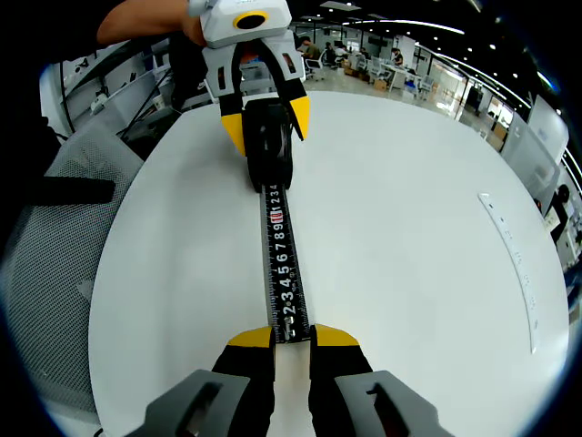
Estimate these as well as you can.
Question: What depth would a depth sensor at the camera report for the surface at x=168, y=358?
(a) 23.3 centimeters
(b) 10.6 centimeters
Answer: b

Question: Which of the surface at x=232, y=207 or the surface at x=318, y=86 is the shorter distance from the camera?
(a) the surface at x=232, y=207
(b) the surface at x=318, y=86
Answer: a

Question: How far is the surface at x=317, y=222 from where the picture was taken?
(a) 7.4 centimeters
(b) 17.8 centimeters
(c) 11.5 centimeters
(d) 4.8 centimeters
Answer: b

